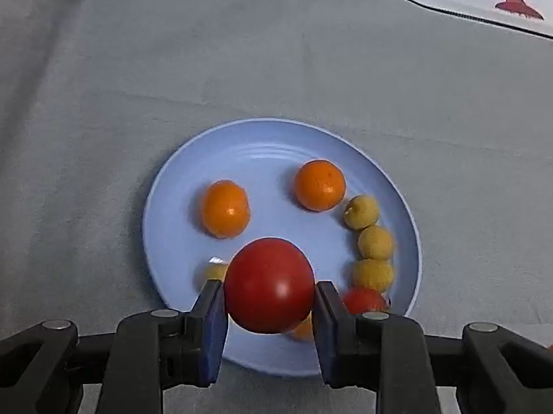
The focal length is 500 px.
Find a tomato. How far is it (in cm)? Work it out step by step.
Position in the image: (269, 284)
Edge pixels: (265, 334), (274, 237)
Apparent size = √((274 − 265)² + (334 − 237)²) = 97 px
True size ≈ 2.9 cm
Distance = focal length × true size ÷ apparent size = 500 × 2.9 ÷ 97 = 14.9 cm
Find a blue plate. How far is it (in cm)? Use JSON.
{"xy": [179, 187], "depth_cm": 34.2}
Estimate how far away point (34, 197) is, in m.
0.32
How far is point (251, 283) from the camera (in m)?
0.14
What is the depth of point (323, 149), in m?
0.39
